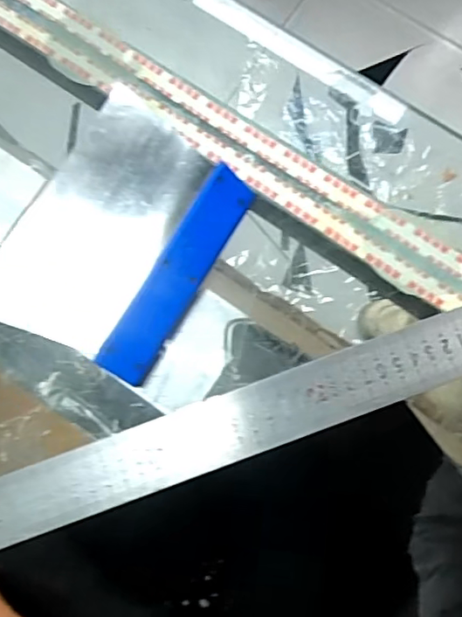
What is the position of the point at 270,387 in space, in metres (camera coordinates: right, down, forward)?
(0.023, 0.046, 0.325)

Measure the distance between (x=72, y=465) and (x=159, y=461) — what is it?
2.00 inches

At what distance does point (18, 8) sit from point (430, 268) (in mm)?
323

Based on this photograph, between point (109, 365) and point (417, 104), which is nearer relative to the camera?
point (109, 365)

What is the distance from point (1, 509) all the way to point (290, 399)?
0.585 ft

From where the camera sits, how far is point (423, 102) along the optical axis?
1287 mm

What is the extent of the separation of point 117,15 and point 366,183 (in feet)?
2.221

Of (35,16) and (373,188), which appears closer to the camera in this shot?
(35,16)

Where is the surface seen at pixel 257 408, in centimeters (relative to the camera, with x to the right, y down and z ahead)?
(1.5, 5.8, 32.3)

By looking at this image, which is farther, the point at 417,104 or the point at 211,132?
the point at 417,104

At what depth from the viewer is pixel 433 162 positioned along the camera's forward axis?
125.4cm

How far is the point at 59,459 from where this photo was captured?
0.325 m

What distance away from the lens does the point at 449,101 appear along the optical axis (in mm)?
1298

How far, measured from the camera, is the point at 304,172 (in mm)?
351

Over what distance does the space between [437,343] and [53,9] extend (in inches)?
13.07

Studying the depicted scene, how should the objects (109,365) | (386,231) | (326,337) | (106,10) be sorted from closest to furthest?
(109,365) < (386,231) < (326,337) < (106,10)

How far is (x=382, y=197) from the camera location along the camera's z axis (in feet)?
4.108

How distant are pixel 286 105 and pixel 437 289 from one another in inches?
41.43

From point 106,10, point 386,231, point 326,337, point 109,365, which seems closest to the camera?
point 109,365

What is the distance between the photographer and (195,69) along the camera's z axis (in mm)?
1289

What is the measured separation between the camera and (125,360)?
0.315m

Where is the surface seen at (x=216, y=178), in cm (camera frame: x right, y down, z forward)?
(-0.9, -7.7, 33.1)

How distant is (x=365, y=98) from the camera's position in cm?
128.5
